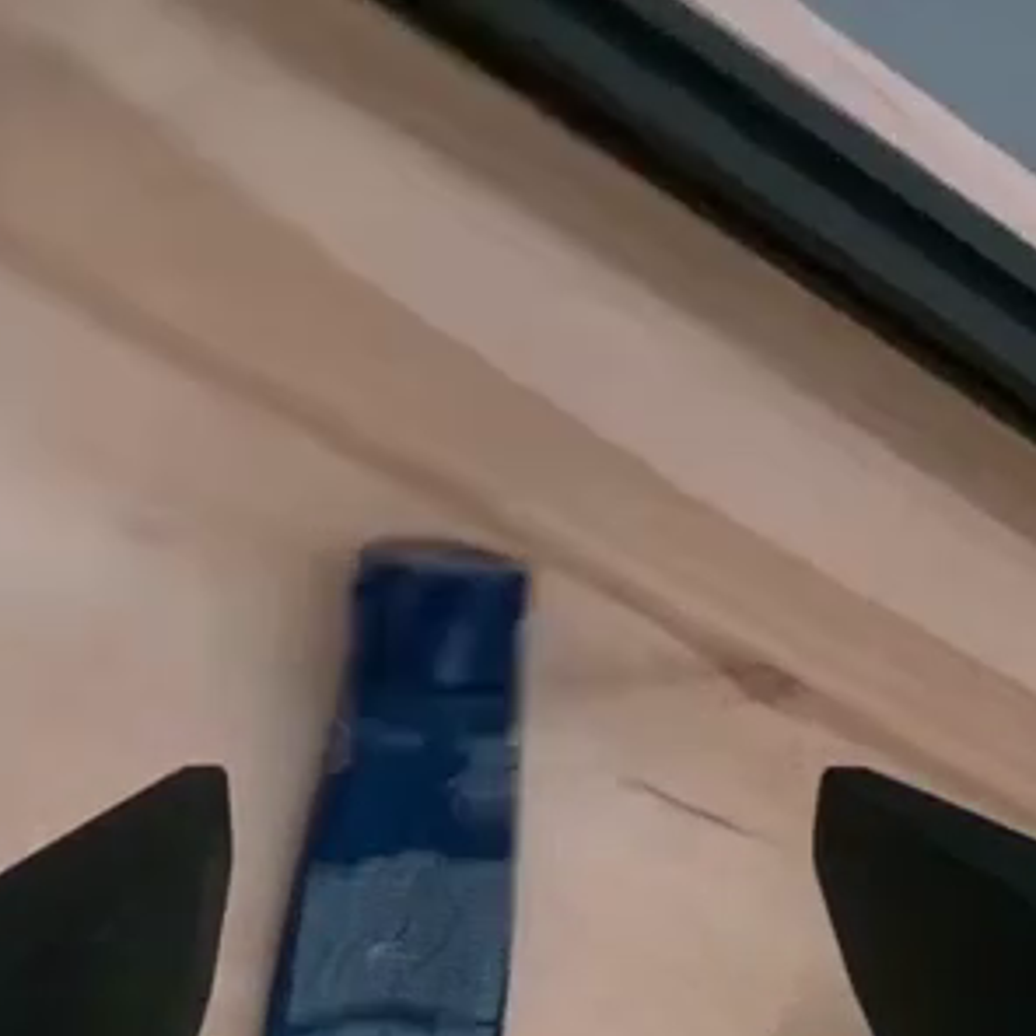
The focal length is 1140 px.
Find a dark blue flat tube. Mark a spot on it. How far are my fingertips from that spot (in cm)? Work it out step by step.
Where the fingertips would meet: pixel (534, 827), depth ≈ 11.0 cm
Dark blue flat tube: pixel (404, 824), depth ≈ 18.1 cm
Ahead = object depth - fingertip depth = 18.1 - 11.0 = 7.1 cm
Right of the fingertips ≈ -1.4 cm
Down from the fingertips ≈ 1.2 cm
Straight-line distance = sqrt(ahead^2 + right^2 + down^2) = sqrt(7.1^2 + (-1.4)^2 + 1.2^2) = 7.3 cm
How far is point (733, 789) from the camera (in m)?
0.21
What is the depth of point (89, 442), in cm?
18.4
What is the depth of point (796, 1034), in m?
0.22
